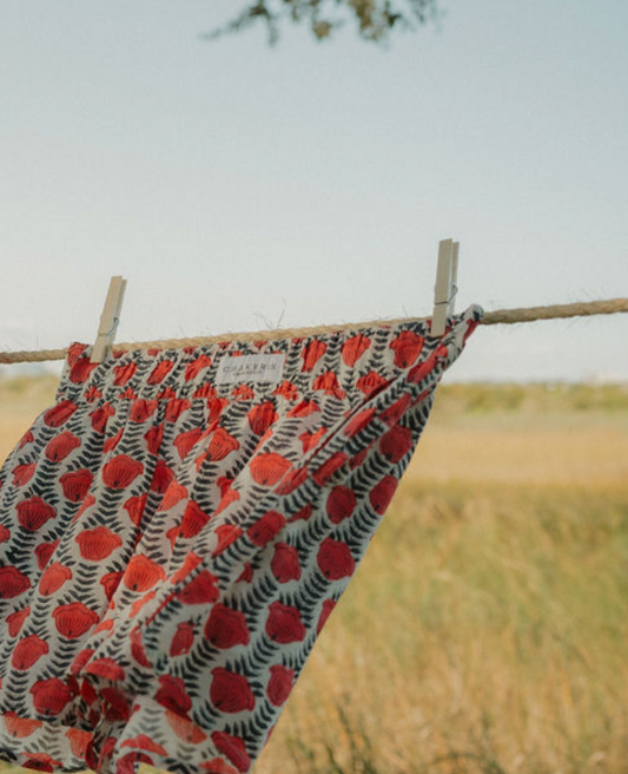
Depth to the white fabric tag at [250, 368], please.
~96.4 cm.

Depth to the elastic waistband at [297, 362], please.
~94.5 cm.

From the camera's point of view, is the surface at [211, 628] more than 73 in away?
No.

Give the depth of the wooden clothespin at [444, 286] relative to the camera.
~89.9 cm.

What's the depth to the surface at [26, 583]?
~98.5 cm.

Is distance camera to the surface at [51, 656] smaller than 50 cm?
No.

